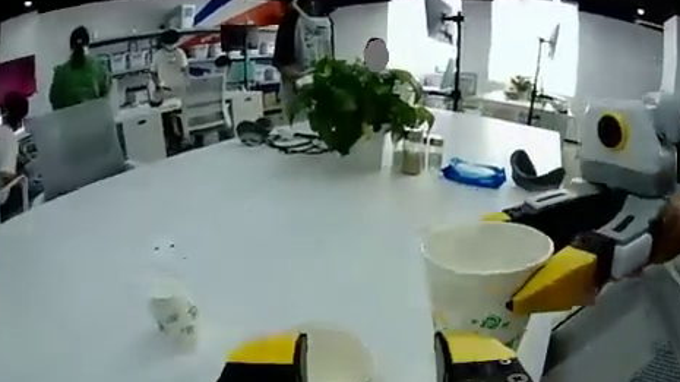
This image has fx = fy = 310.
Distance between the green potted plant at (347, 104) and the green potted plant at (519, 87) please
384.4 centimetres
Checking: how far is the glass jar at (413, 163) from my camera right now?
84.5 centimetres
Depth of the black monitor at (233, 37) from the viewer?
335.2 centimetres
